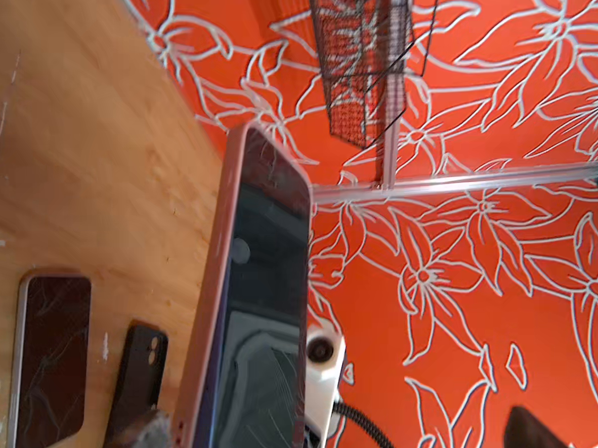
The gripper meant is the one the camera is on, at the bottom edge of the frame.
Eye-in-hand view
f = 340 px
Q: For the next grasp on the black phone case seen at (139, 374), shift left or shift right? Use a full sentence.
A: To center on the black phone case seen at (139, 374), the arm must translate left.
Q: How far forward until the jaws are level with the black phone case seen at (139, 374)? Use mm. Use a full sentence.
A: Looking down the gripper's axis, the fingertips are behind the black phone case seen at (139, 374) by 253 mm.
